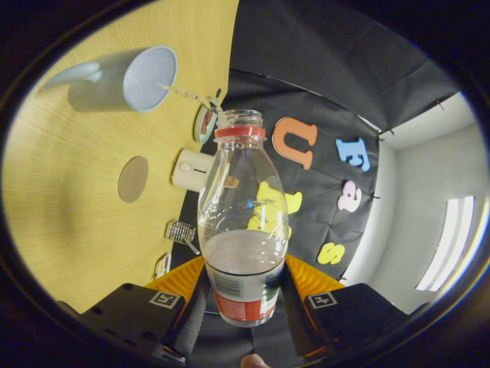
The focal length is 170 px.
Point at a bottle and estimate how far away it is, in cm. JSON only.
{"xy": [241, 208], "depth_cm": 9.1}
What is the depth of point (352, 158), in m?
1.071
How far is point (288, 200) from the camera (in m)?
0.933
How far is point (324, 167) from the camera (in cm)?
99.8
